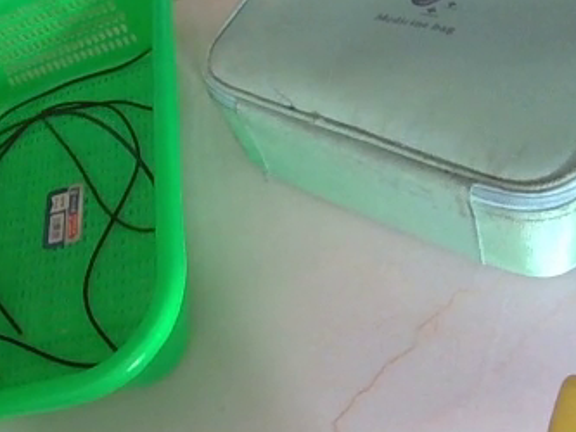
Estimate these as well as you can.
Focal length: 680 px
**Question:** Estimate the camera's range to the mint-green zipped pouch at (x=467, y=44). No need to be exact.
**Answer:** 391 mm

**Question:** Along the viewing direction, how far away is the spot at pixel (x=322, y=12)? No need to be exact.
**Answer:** 437 mm

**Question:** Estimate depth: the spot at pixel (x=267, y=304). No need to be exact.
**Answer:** 448 mm

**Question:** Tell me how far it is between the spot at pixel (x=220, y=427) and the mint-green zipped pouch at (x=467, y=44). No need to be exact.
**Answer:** 267 mm

